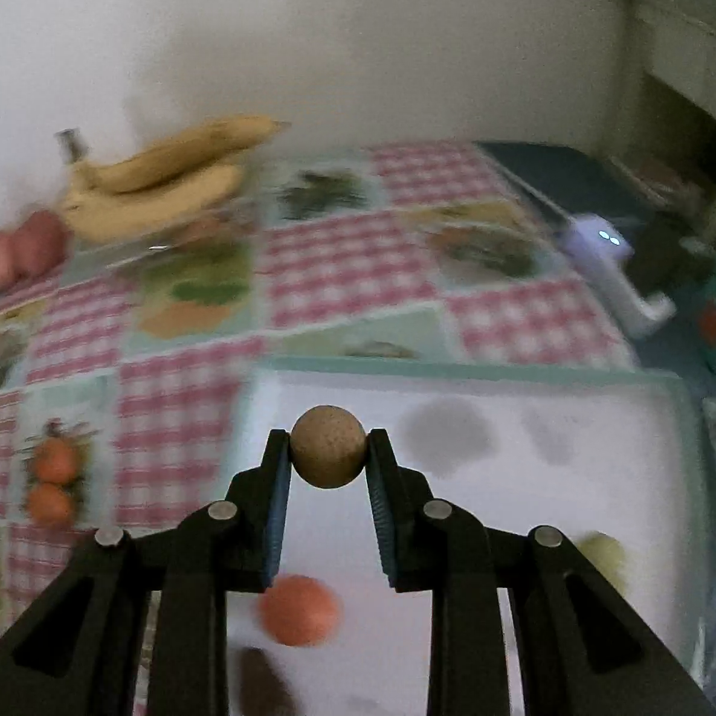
how wide would u say the small round rough brown fruit at [327, 453] is roughly 23 millimeters
If you measured from the camera, would the small round rough brown fruit at [327, 453] or the white tray at [556, 474] be closer? Going with the small round rough brown fruit.
